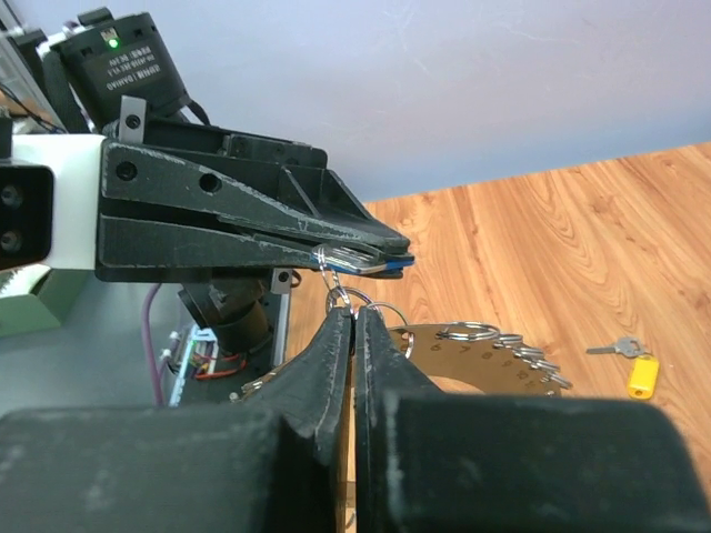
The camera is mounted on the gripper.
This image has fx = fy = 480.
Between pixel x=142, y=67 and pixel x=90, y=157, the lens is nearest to pixel x=90, y=157.
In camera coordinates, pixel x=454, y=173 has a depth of 30.8 inches.
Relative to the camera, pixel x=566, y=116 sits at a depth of 28.3 inches.
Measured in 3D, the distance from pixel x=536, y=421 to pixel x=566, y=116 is 31.1 inches.
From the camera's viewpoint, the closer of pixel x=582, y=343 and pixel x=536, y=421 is pixel x=536, y=421.
